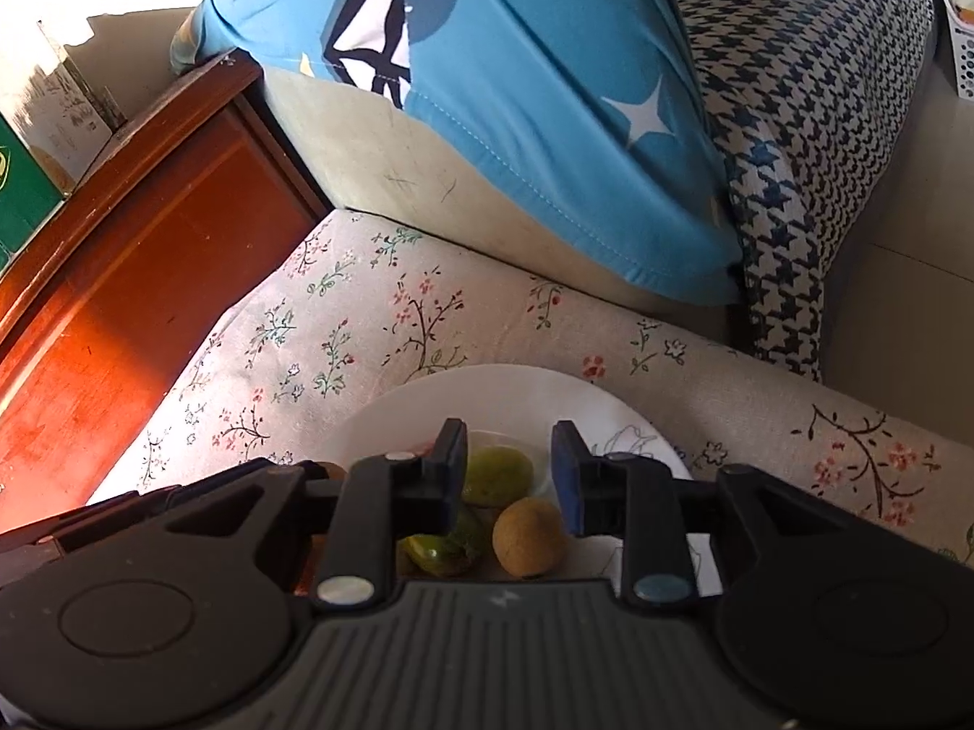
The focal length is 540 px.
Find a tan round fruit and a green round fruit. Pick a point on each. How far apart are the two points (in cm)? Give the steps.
Tan round fruit: pixel (531, 535), depth: about 16.3 cm
Green round fruit: pixel (498, 473), depth: about 18.8 cm
Gap in the image plane: about 1.7 cm
Depth gap = 18.8 - 16.3 = 2.5 cm
Total distance = sqrt(gap in the image plane^2 + depth gap^2) = sqrt(1.7^2 + 2.5^2) = 3.0 cm
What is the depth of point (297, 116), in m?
0.341
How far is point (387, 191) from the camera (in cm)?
33.1
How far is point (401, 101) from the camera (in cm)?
21.2
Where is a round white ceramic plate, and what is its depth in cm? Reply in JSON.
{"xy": [510, 389], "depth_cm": 22.2}
